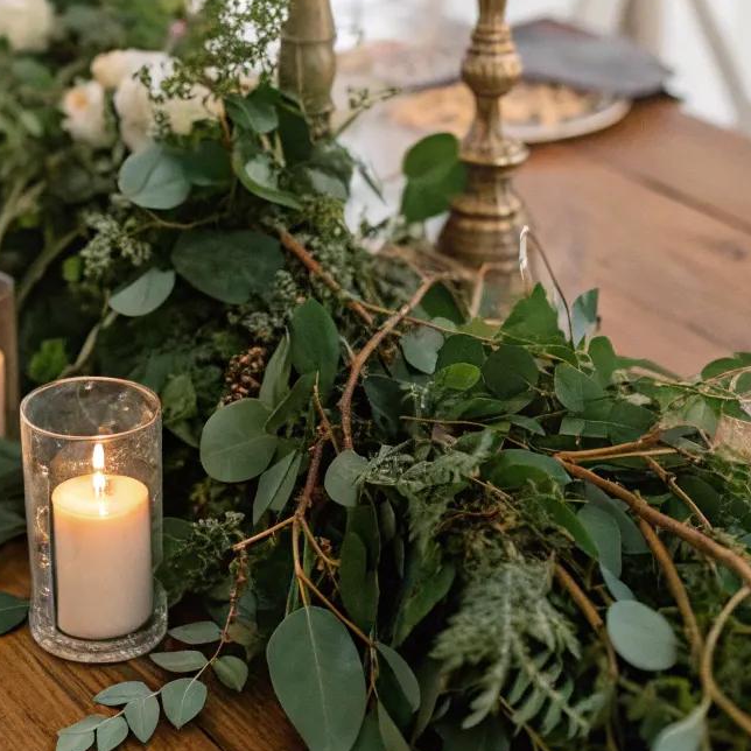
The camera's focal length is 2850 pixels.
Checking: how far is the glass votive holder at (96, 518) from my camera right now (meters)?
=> Roughly 1.248 m.
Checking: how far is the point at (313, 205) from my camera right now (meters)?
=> Roughly 1.379 m.
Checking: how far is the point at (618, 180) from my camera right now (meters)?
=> Roughly 1.753 m.
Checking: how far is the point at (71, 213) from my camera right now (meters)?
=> Roughly 1.511 m.
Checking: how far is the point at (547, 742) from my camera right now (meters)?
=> Roughly 1.146 m.
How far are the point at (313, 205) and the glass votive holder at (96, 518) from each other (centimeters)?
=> Roughly 21.1 cm.
